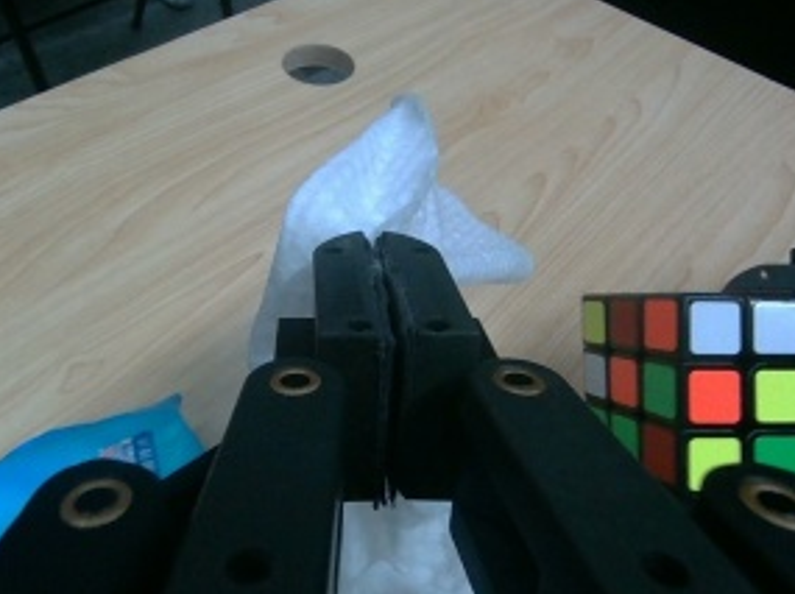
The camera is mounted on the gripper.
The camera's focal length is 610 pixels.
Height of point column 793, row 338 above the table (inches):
4.1
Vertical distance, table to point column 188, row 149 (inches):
0.0
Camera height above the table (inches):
9.4
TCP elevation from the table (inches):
5.7
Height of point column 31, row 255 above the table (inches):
0.0
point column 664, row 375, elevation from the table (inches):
3.6
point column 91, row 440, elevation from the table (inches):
2.4
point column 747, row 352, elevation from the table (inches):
4.0
